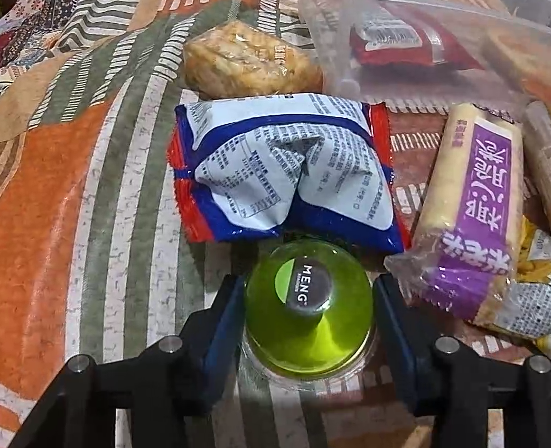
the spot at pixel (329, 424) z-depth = 10.3 cm
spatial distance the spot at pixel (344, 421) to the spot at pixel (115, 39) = 32.7 cm
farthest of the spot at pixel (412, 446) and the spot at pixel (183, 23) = The spot at pixel (183, 23)
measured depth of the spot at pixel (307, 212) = 11.9 cm
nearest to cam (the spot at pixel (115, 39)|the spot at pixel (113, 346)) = The spot at pixel (113, 346)
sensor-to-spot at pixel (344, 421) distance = 10.2 cm
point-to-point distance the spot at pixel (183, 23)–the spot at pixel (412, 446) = 29.0 cm
